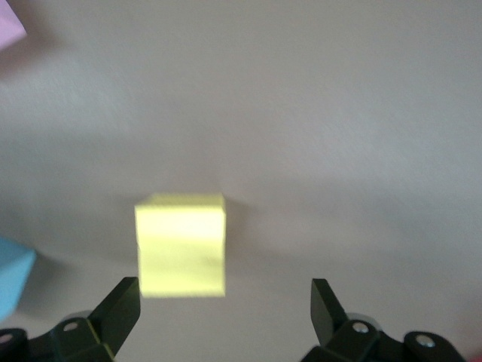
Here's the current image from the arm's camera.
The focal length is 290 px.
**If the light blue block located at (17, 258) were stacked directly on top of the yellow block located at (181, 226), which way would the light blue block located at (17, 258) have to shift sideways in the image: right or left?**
Right

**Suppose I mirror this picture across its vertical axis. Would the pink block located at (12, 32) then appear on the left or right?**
Right

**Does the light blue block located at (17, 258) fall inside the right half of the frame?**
No

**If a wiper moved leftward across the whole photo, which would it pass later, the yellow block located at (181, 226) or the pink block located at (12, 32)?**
The pink block

